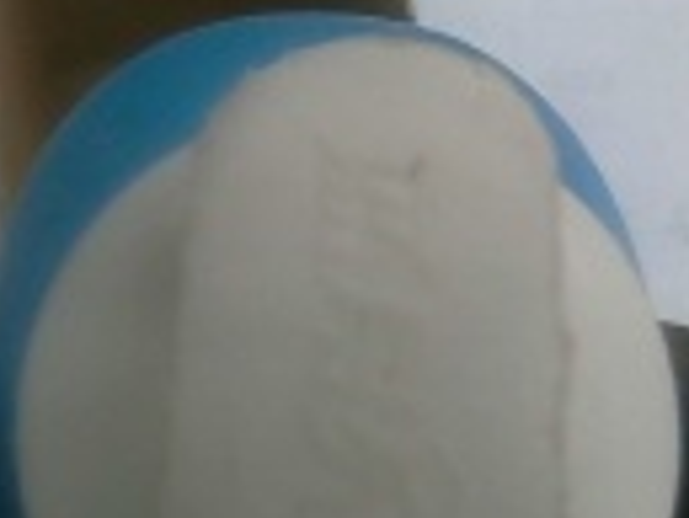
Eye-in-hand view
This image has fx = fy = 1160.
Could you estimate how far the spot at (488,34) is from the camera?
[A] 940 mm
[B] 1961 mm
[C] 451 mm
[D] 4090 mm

[C]

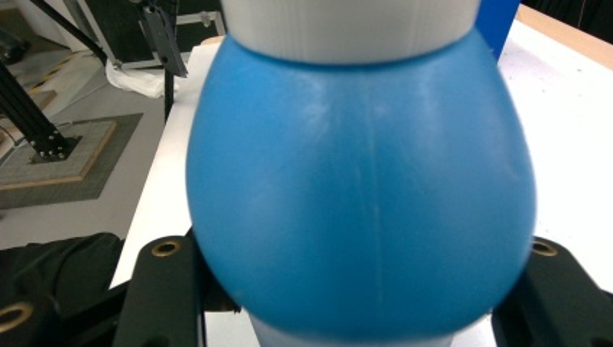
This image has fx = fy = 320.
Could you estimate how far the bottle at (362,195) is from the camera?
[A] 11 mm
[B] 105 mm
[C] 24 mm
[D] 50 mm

[D]

